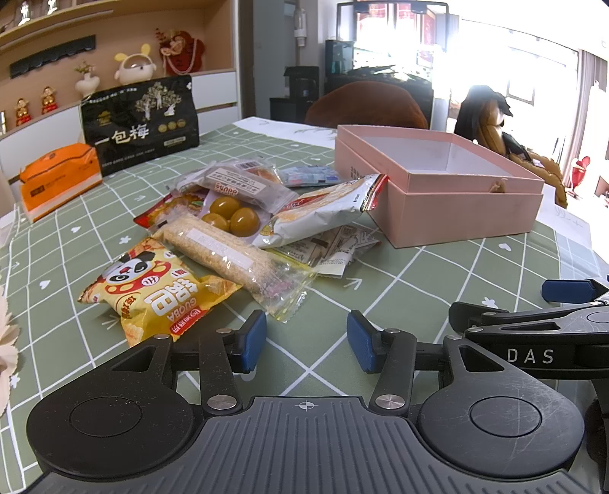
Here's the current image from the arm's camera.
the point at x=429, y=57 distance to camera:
161 centimeters.
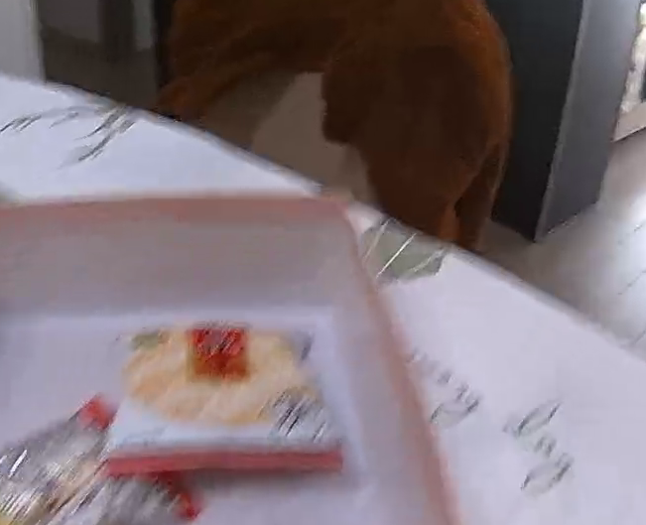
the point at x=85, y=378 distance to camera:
32 centimeters.
